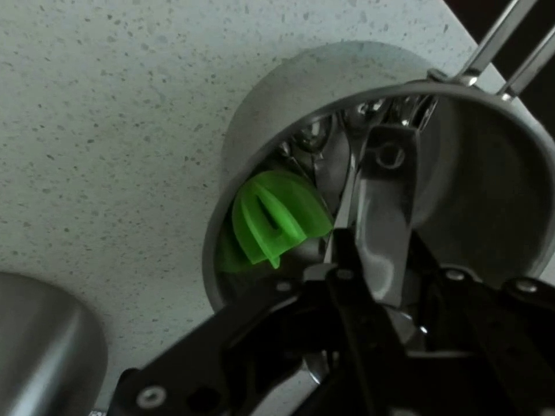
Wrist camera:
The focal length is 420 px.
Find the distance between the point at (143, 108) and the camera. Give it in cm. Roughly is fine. approx. 25cm
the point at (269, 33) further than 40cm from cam no
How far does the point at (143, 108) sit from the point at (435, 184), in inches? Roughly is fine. approx. 8in
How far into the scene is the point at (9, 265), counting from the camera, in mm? approx. 306mm
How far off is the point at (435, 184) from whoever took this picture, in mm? approx. 292mm
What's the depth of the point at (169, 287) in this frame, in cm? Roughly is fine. approx. 33cm
